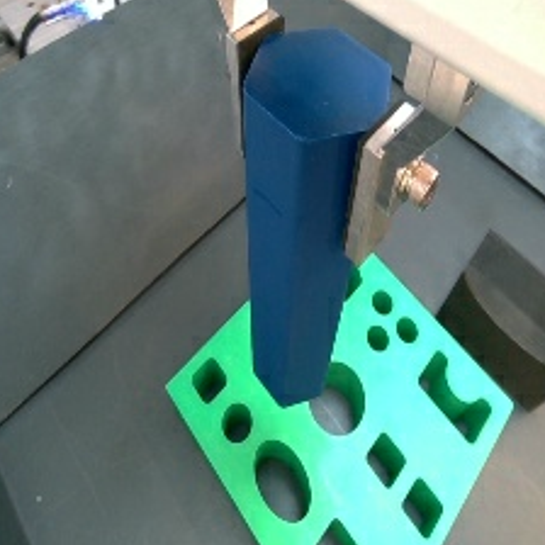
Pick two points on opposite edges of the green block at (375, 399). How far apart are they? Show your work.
True span: about 23.1 cm
Opposite edges: (247, 518), (447, 333)
Apparent span = sqrt((447 - 247)^2 + (518 - 333)^2) = 272 px
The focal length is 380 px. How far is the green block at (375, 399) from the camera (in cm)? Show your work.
Depth = focal length * true span / apparent span = 380 * 23.1 / 272 = 32.3 cm
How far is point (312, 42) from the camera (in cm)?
14.6
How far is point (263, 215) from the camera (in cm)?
15.3
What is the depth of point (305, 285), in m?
0.166
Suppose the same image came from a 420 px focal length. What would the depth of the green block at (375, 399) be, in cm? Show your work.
Depth = focal length * true span / apparent span = 420 * 23.1 / 272 = 35.7 cm
